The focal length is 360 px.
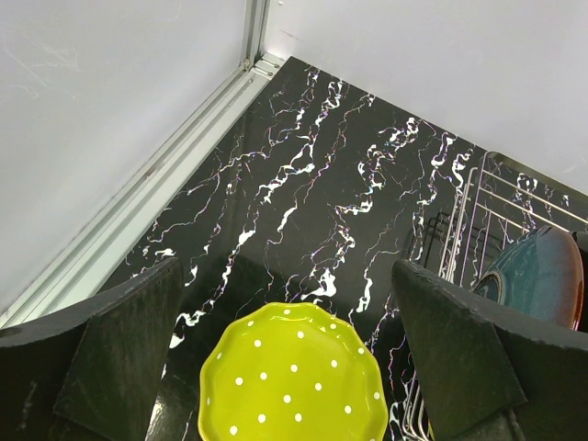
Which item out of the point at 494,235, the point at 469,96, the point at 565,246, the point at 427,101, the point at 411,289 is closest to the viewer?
the point at 411,289

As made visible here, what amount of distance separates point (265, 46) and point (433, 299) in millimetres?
713

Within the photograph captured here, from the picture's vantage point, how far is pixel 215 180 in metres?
0.513

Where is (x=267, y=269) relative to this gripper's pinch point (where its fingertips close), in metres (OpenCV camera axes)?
(-0.033, 0.039, 0.312)

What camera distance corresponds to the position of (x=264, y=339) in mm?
388

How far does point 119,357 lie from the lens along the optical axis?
0.092 meters

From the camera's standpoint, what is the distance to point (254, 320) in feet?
1.273

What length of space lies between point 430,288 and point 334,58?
2.137ft

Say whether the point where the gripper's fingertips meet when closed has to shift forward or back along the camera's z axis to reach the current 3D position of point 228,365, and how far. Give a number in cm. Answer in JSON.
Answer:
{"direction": "forward", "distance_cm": 21.2}

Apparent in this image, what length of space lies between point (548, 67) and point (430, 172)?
0.743 ft

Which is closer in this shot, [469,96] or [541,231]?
[541,231]

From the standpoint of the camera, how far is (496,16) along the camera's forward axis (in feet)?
1.692

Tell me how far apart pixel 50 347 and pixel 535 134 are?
0.754 m

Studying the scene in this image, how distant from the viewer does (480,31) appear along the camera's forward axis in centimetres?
53.9

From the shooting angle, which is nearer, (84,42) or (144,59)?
(84,42)

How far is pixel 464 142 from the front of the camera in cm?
68.2

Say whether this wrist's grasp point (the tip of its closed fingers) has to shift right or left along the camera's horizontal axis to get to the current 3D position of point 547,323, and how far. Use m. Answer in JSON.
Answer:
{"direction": "right", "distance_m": 0.060}

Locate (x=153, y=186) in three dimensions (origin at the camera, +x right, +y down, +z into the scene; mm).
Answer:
(-197, -52, 498)

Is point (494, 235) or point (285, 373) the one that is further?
point (494, 235)

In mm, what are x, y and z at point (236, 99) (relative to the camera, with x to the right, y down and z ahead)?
(-103, -217, 625)

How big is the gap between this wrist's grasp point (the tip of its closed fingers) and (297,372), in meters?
0.270

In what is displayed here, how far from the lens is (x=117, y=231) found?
0.450 meters

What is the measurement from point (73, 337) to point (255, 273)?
1.257 feet

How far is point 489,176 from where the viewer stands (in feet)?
2.126

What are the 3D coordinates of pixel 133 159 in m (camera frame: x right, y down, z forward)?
(-0.236, -0.094, 0.520)

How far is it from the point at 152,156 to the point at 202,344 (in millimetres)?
309

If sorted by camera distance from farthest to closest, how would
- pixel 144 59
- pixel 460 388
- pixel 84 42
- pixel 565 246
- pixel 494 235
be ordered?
pixel 494 235, pixel 144 59, pixel 84 42, pixel 565 246, pixel 460 388
